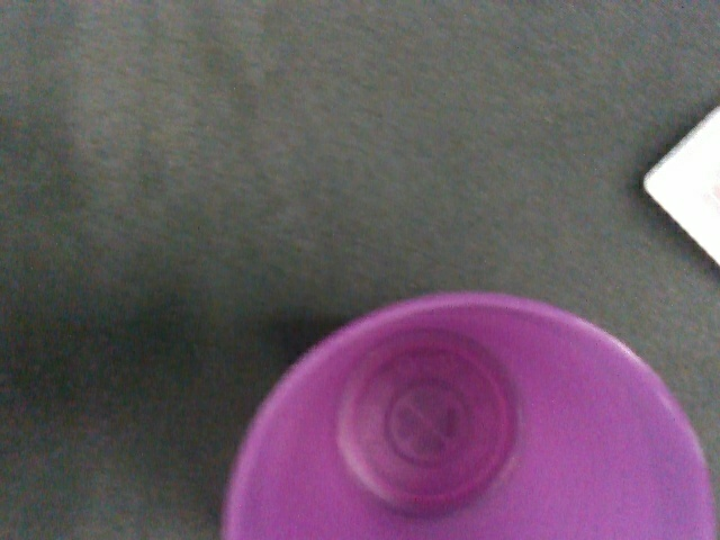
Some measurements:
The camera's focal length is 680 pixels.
the surface at [532, 86] camera range ... 19.1 cm
depth of the surface at [545, 186] ... 19.1 cm
the surface at [442, 99] observed depth ... 19.2 cm
the surface at [646, 462] distance to camera ... 13.0 cm
estimated depth of the surface at [609, 134] ... 19.1 cm
depth reading for the surface at [267, 357] ... 19.3 cm
spatial distance the surface at [532, 86] to the surface at [406, 475] ... 11.4 cm
the surface at [406, 475] z distance from camera ... 19.0 cm
